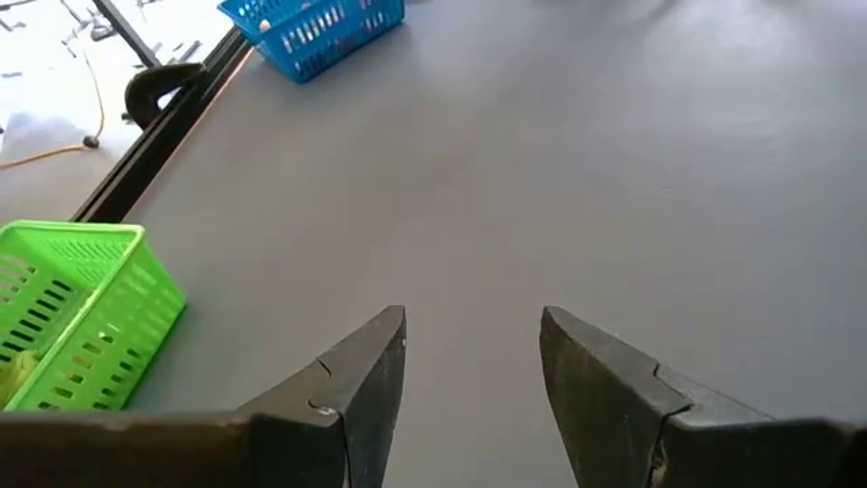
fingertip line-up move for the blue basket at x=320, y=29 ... Left 11 cm and up 10 cm
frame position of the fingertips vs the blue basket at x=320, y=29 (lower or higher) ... Lower
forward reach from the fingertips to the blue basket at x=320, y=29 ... 32 cm
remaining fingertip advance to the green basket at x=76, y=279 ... 16 cm
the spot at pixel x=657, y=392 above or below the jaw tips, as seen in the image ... Below
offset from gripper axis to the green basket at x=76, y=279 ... Left 25 cm and down 6 cm
